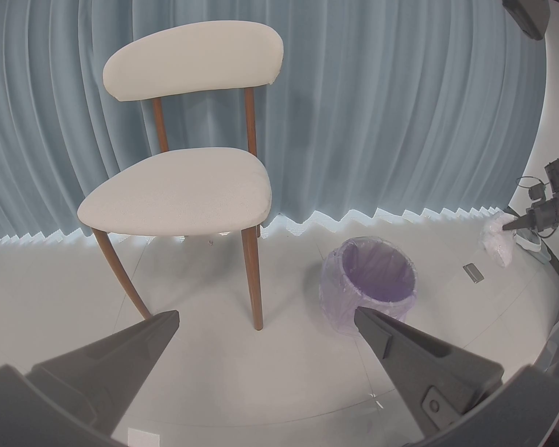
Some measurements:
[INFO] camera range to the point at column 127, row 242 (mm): 886
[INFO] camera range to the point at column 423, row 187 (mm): 901
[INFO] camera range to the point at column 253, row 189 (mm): 315
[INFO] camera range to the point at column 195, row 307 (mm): 636
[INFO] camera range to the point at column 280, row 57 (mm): 346
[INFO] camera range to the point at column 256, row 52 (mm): 345
